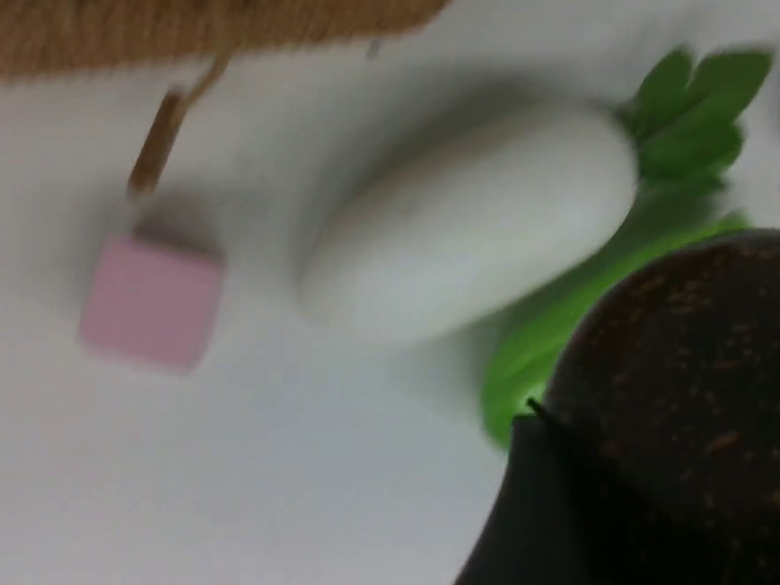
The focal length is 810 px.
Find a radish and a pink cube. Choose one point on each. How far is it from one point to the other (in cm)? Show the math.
Radish: at (505, 205), depth ~ 27.1 cm
Pink cube: at (154, 296), depth ~ 26.2 cm
Offset across the image ~ 11.8 cm
Depth offset = 27.1 - 26.2 = 0.9 cm
Total distance = sqrt(offset across the image**2 + depth offset**2) = sqrt(11.8**2 + 0.9**2) = 11.8 cm
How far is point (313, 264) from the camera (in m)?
0.283
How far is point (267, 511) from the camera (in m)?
0.302
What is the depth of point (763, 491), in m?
0.090
